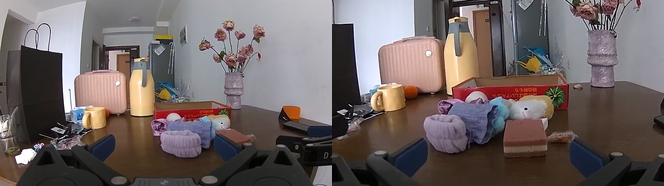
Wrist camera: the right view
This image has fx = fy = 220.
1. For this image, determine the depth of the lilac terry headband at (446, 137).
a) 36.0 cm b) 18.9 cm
a)
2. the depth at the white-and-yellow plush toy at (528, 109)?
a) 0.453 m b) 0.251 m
a)
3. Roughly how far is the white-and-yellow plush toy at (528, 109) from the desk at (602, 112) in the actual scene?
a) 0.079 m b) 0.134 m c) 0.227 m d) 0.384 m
c)
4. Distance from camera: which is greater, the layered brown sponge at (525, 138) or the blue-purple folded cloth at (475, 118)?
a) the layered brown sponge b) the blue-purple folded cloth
b)
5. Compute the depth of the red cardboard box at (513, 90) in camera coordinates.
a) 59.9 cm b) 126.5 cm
a)
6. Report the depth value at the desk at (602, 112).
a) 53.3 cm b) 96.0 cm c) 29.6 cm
a)
